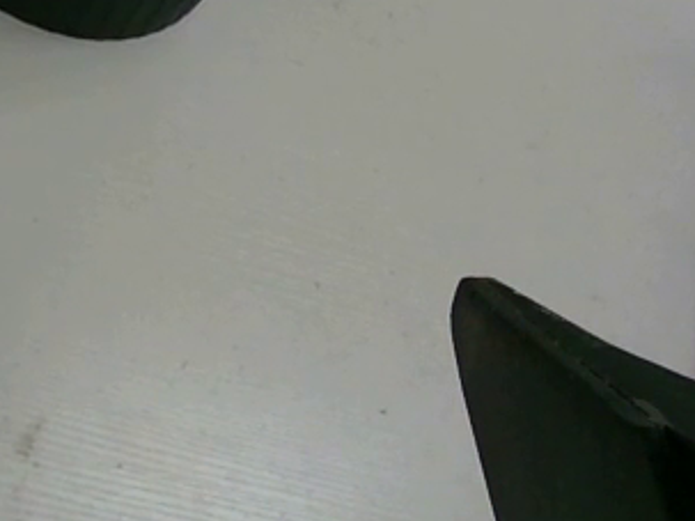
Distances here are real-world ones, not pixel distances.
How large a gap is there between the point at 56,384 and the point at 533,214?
337 mm

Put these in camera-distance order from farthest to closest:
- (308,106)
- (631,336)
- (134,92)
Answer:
(631,336) > (308,106) > (134,92)

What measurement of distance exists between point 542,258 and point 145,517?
12.19 inches

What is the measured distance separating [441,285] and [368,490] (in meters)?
0.134

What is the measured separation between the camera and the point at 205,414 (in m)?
0.426

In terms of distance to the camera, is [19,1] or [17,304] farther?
[19,1]

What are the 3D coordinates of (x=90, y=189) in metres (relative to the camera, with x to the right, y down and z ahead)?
(-0.130, -0.036, 0.440)

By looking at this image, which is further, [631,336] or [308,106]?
[631,336]

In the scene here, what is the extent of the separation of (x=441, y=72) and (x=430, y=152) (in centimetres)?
7.1

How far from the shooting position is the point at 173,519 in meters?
0.398

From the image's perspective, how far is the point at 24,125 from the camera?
1.426 feet

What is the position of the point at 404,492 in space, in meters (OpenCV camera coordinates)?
(0.027, 0.116, 0.466)

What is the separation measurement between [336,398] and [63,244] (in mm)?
158

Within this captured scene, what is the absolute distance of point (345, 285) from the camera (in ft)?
1.637

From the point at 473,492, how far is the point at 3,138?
0.303m

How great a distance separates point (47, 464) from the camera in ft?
1.242

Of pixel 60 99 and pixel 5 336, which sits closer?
pixel 5 336

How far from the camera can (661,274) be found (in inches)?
25.31

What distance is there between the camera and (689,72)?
0.776 m

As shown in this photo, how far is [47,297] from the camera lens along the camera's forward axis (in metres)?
0.407

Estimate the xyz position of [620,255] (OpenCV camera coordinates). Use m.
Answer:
(0.181, -0.004, 0.629)

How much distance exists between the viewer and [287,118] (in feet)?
1.728

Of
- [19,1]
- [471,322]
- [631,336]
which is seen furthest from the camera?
[631,336]
